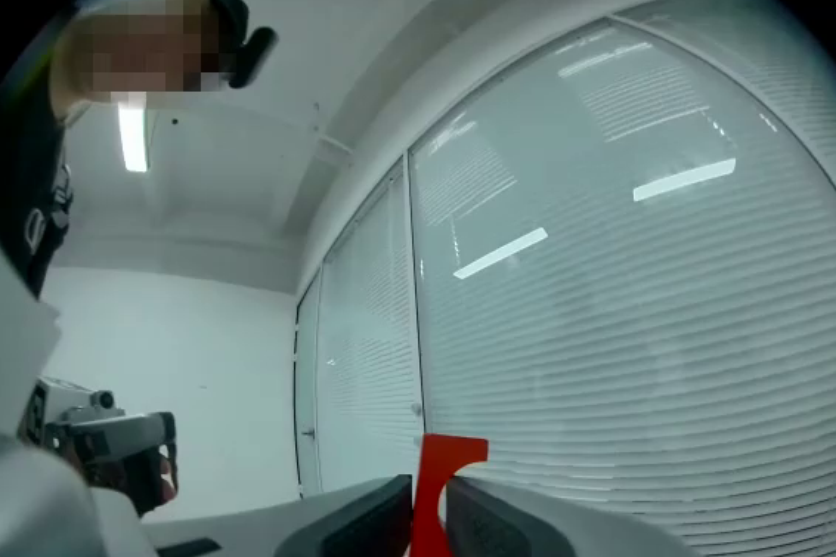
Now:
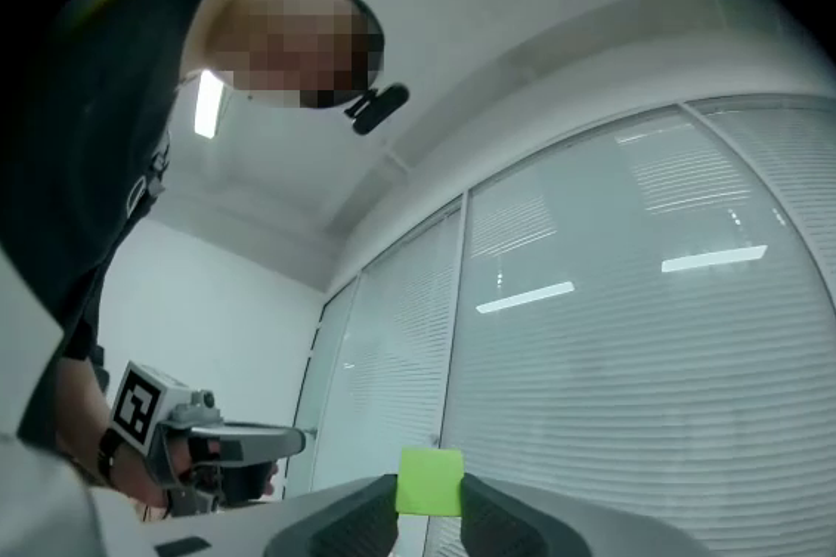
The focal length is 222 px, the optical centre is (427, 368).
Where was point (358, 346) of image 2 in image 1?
[332, 338]
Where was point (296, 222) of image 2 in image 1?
[251, 232]
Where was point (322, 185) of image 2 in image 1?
[269, 188]
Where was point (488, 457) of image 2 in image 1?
[475, 419]
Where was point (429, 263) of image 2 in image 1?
[382, 233]
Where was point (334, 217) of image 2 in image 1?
[288, 218]
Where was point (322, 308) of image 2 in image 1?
[296, 309]
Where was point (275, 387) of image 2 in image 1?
[268, 401]
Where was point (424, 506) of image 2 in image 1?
moved
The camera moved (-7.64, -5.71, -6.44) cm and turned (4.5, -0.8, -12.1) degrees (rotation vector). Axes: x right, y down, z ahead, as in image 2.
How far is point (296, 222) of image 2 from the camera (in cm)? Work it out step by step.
In image 1: (251, 232)
Lens distortion: too large to triangulate
Depth: about 228.3 cm
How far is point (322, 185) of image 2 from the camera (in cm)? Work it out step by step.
In image 1: (269, 188)
Lens distortion: too large to triangulate
Depth: about 193.4 cm
